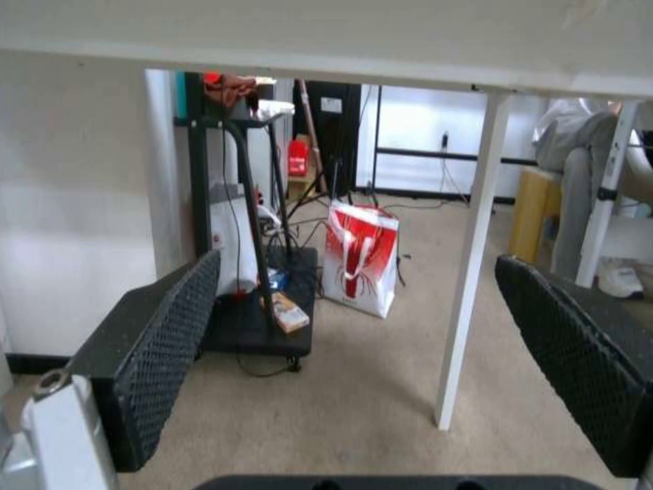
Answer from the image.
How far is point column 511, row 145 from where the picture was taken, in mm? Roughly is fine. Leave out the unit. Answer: 2899
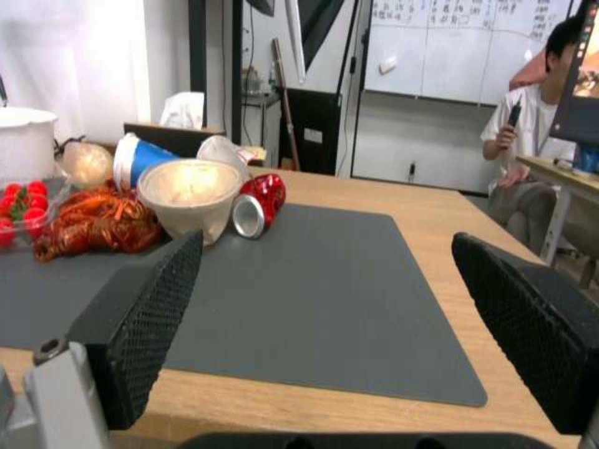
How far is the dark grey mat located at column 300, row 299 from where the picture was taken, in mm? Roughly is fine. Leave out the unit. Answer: 355
